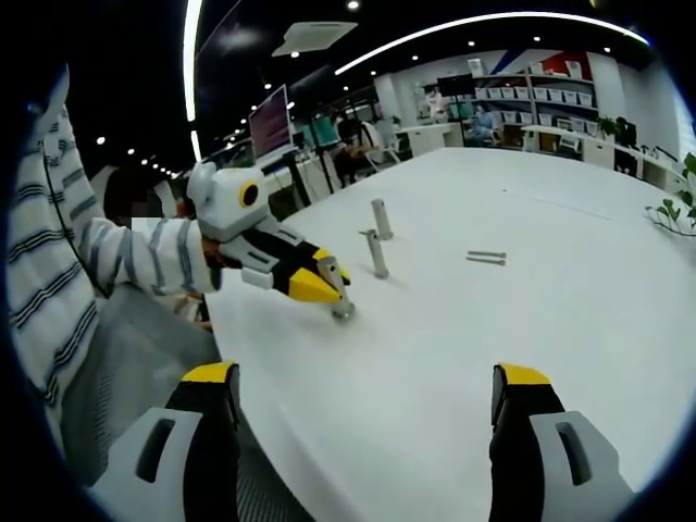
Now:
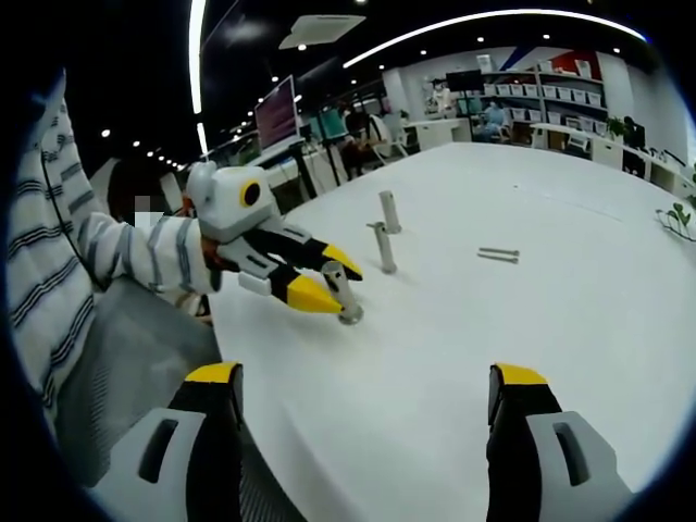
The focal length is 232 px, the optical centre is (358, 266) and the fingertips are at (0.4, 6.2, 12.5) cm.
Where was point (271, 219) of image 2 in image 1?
[267, 219]
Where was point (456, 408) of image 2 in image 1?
[451, 407]
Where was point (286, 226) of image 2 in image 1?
[281, 228]
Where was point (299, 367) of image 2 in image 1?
[297, 366]
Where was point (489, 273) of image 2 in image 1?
[479, 276]
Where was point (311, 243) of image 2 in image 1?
[303, 245]
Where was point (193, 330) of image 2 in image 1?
[192, 335]
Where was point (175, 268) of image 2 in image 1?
[177, 268]
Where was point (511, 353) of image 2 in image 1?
[507, 354]
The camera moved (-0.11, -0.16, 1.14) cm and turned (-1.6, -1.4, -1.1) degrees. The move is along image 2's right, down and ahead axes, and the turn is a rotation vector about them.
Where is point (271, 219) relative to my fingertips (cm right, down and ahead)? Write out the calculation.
In image 1: (267, 219)
Lens distortion: small
Without the rotation = (267, 219) rotated by (1.6, 1.4, 1.1) degrees = (274, 211)
Disparity in y = 211 - 219 = -8 px, too small to triangulate
Depth ~ 24.8 cm
Right of the camera ~ -10.0 cm
Down from the camera ~ -5.4 cm
Offset = (right, down, depth) - fingertips = (-10.0, -5.4, 24.8) - (0.4, 6.2, 12.5) = (-10.4, -11.6, 12.3) cm
Between the fingers? no
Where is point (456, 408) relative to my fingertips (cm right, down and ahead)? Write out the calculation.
In image 1: (451, 407)
Lens distortion: too large to triangulate
Depth ~ 13.2 cm
Right of the camera ~ 7.0 cm
Down from the camera ~ 10.1 cm
Offset = (right, down, depth) - fingertips = (7.0, 10.1, 13.2) - (0.4, 6.2, 12.5) = (6.6, 3.9, 0.7) cm
Between the fingers? no
